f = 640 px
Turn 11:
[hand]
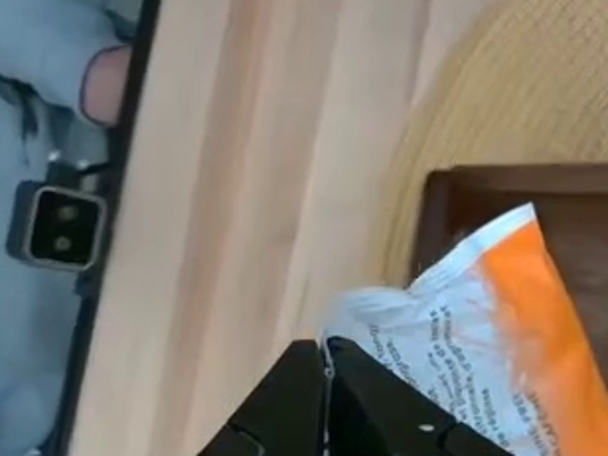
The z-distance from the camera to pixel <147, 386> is 34.1 centimetres.
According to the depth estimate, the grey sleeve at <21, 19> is 60.8 centimetres from the camera.
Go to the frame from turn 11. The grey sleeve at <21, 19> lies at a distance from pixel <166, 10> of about 29.6 centimetres.
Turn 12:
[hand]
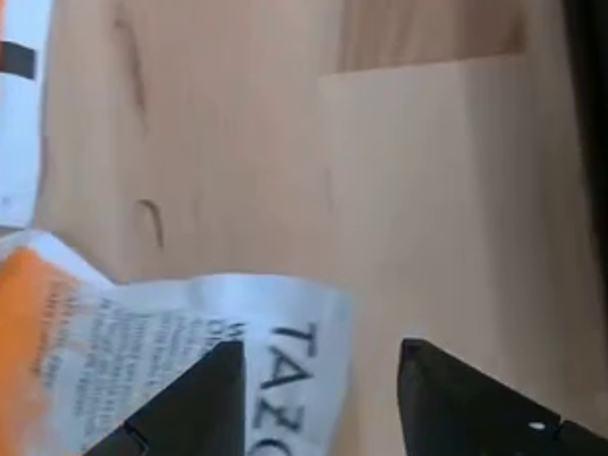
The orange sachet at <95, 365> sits 12.4 centimetres from the camera.
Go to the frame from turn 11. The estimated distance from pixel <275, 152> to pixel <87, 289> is 15.6 centimetres.
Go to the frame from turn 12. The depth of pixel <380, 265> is 13.7 centimetres.
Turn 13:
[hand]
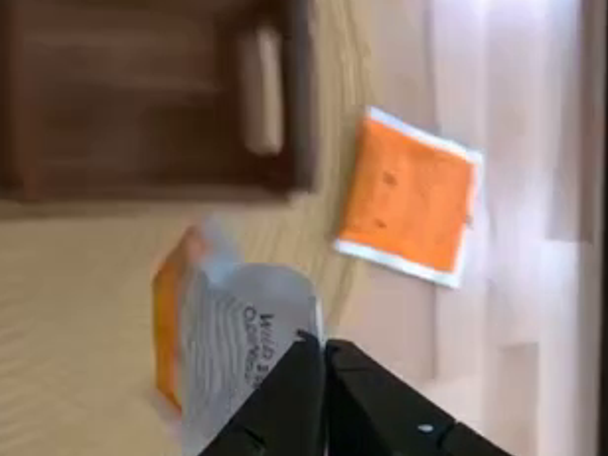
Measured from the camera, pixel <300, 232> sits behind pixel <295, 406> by 19.9 centimetres.
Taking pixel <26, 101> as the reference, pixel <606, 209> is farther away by 20.6 centimetres.
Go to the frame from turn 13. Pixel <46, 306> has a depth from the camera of 21.8 centimetres.
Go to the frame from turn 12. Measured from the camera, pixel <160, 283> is 13.2 centimetres away.
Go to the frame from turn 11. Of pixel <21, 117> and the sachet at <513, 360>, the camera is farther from pixel <21, 117>.
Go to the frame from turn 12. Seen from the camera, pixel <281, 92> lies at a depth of 13.8 centimetres.
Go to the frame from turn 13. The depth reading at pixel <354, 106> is 29.0 centimetres.
